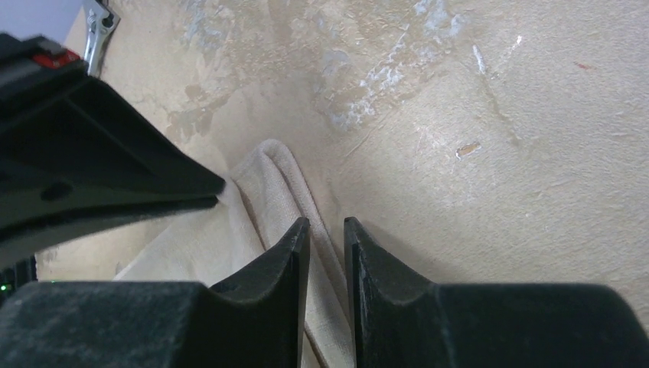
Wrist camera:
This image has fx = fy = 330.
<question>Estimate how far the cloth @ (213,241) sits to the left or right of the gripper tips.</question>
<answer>0.071m to the left.</answer>
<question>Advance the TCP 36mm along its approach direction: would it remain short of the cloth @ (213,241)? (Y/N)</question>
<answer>N.</answer>
